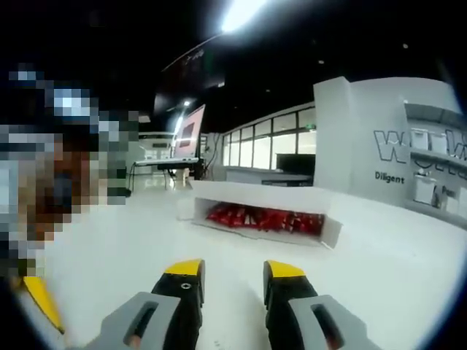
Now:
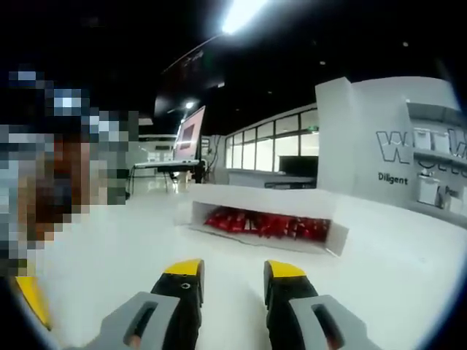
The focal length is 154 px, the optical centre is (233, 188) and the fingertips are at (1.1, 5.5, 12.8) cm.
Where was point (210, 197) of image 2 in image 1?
[211, 193]
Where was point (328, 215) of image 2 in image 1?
[323, 210]
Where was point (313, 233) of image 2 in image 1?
[309, 227]
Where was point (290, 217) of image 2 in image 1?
[287, 212]
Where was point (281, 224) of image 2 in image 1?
[279, 219]
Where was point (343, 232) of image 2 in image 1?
[337, 226]
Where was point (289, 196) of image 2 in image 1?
[286, 192]
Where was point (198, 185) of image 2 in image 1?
[197, 182]
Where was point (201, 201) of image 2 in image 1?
[203, 197]
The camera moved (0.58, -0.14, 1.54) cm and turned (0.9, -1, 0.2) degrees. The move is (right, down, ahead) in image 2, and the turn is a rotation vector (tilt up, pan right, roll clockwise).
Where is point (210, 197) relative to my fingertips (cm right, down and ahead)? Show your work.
Match in image 1: (211, 193)
Lens distortion: small
Without the rotation = (211, 193) rotated by (-0.9, 1, -0.2) degrees = (214, 195)
Shift in x = 214 - 210 = 4 px, too small to triangulate
Depth by eye: about 26.1 cm
Right of the camera = (x - centre x) * depth / focal length = (210 - 233) * 26.1 / 154 = -3.9 cm
Down from the camera = (y - centre y) * depth / focal length = (197 - 188) * 26.1 / 154 = 1.5 cm
From the fingertips = (right, down, depth) - fingertips = (-3.9, 1.5, 26.1) - (1.1, 5.5, 12.8) = (-5.0, -4.0, 13.3) cm
Between the fingers? no
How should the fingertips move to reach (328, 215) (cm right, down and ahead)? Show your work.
Match in image 1: (323, 210)
Lens distortion: too large to triangulate
Depth by eye: about 19.2 cm
Right of the camera: about 13.9 cm
Down from the camera: about 4.0 cm
From the fingertips = (right, down, depth) - fingertips = (13.9, 4.0, 19.2) - (1.1, 5.5, 12.8) = (12.8, -1.5, 6.4) cm
Between the fingers? no
